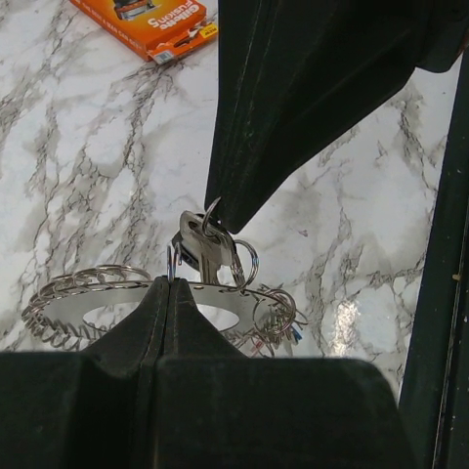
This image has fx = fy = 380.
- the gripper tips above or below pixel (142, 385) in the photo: Above.
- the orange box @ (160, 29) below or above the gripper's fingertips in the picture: Above.
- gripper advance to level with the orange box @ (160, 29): 40.9cm.
